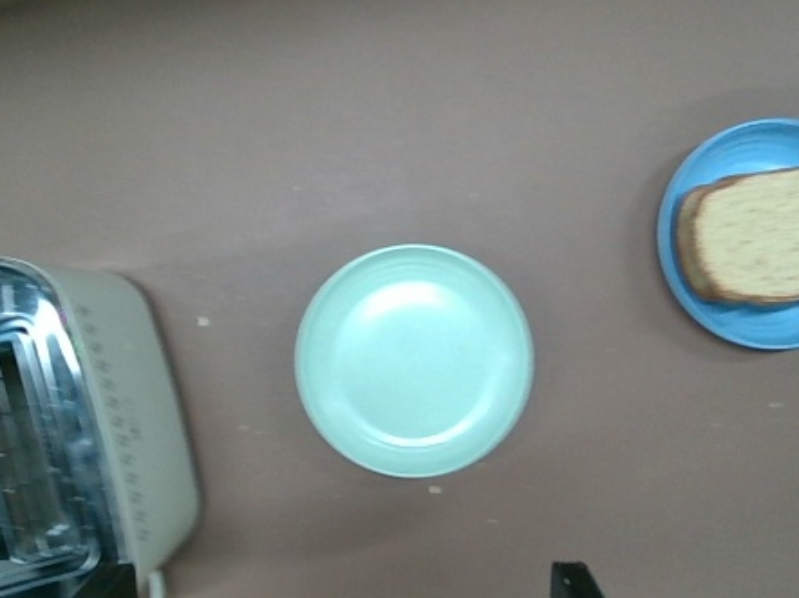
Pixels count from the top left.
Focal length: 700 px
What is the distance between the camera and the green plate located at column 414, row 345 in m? 0.611
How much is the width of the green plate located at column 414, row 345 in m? 0.201
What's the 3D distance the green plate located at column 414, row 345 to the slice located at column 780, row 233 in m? 0.314
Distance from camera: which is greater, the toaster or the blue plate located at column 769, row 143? blue plate
